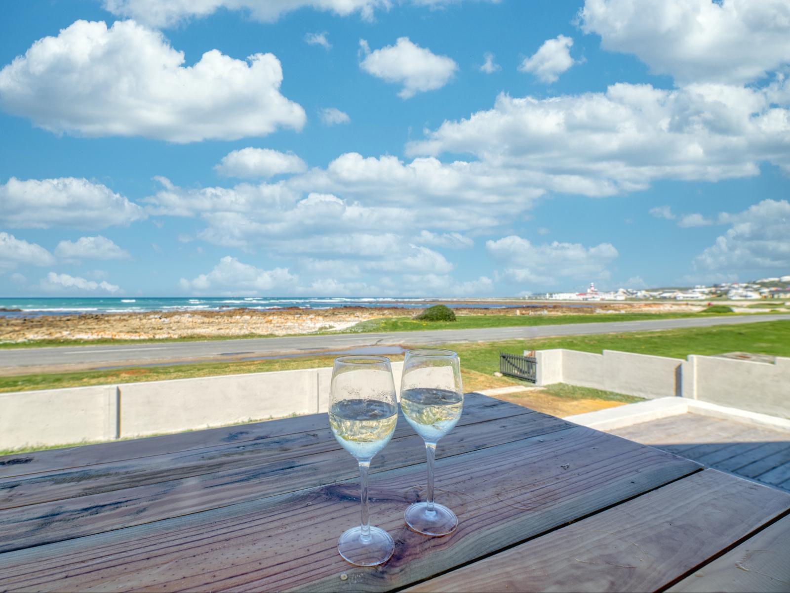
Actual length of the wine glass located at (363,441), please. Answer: About 205 mm
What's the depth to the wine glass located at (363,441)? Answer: About 501 mm
